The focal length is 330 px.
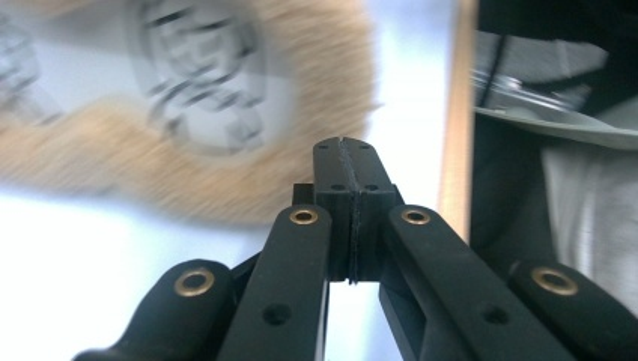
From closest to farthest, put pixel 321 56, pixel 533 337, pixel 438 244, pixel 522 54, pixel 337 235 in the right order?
pixel 533 337 → pixel 438 244 → pixel 337 235 → pixel 321 56 → pixel 522 54

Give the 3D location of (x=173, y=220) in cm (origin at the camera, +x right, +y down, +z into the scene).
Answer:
(-7.3, 2.0, 16.4)

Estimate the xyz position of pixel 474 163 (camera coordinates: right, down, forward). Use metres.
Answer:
(0.131, -0.015, 0.275)

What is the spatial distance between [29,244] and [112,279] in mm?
44

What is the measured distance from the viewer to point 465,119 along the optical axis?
215mm

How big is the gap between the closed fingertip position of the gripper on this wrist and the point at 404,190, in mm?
85

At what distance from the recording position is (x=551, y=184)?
0.848 ft

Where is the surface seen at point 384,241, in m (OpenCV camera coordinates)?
(0.017, 0.016, 0.084)

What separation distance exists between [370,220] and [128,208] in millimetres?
133

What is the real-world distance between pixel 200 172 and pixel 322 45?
8.5 cm

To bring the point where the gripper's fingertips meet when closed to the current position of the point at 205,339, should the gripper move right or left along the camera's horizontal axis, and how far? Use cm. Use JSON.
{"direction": "left", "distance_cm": 2.3}

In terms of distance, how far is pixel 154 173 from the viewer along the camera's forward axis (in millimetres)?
162

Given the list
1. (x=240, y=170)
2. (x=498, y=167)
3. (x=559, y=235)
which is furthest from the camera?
(x=498, y=167)

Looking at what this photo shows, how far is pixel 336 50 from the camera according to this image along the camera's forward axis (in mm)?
134

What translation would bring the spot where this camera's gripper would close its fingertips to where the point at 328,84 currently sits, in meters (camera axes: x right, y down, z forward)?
(-0.001, -0.037, 0.034)

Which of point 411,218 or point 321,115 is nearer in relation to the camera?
point 411,218

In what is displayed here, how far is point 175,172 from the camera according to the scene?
0.535 ft

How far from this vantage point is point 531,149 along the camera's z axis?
286 millimetres

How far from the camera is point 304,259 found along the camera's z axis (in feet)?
0.214

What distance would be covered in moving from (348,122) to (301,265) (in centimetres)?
9.5

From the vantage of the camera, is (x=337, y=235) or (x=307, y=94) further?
(x=307, y=94)

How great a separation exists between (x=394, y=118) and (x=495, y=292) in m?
0.165

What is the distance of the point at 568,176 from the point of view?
255 millimetres

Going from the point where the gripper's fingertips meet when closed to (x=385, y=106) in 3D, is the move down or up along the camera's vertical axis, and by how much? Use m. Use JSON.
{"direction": "up", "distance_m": 0.044}

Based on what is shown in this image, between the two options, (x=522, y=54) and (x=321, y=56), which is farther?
(x=522, y=54)

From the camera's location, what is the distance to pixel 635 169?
0.214m

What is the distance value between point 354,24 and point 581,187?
220 millimetres
